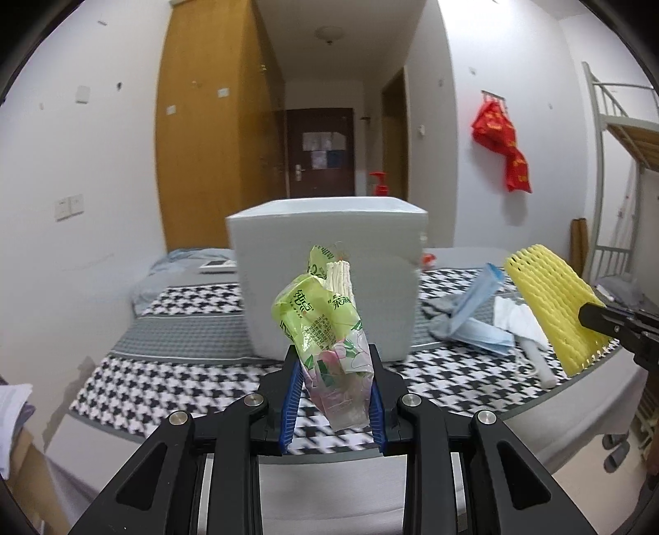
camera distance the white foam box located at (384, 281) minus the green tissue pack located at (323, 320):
11.9 cm
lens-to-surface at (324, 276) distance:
12.5 cm
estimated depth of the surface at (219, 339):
31.6 cm
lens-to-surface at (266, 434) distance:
6.8 cm
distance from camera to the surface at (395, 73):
175.4 cm
